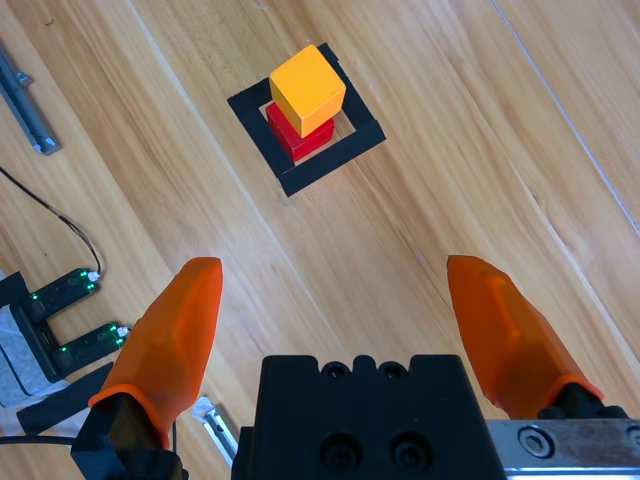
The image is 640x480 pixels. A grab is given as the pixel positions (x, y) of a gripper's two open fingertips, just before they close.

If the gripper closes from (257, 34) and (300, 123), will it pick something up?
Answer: No

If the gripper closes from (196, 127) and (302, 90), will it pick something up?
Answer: No

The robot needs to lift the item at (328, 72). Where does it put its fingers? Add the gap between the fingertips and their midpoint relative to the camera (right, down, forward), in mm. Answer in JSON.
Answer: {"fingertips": [[284, 57], [321, 149]], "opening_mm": 76, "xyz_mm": [-12, -110, 296]}

